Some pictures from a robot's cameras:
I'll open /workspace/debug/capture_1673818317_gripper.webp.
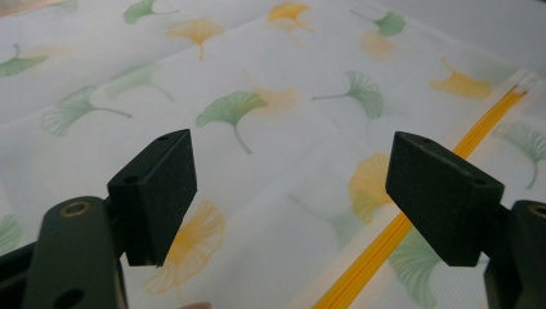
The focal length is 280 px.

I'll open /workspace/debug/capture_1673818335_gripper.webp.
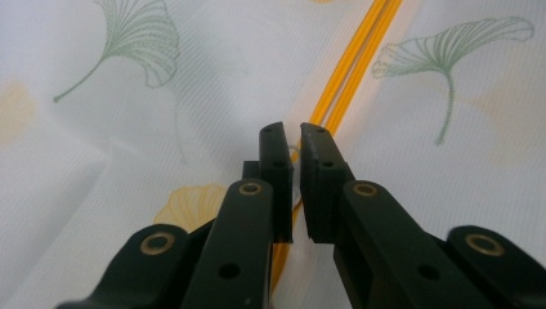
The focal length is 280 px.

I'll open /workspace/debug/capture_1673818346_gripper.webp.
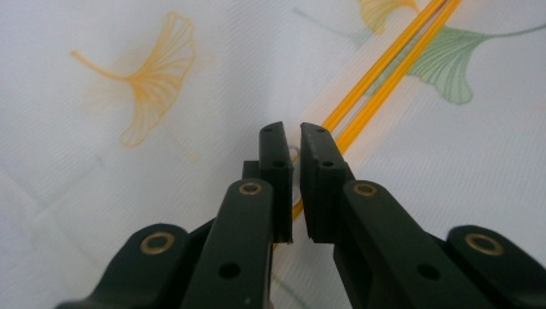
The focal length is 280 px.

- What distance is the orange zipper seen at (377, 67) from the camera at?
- Approximately 0.135 m
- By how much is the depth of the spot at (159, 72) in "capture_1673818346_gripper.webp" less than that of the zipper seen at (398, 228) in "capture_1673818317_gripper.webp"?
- 0.042 m
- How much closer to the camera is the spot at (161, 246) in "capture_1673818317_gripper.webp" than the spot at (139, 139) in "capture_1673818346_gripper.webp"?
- 0.035 m
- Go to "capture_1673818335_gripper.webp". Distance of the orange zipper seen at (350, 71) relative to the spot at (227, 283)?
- Approximately 0.106 m
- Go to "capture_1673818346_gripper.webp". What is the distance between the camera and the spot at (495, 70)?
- Approximately 0.137 m
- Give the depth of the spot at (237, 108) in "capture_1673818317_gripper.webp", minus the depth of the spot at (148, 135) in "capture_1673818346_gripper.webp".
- 0.107 m
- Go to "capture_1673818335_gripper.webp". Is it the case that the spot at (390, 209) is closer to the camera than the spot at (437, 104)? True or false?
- True
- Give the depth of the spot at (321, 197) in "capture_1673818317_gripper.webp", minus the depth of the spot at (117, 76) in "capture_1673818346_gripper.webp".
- 0.053 m
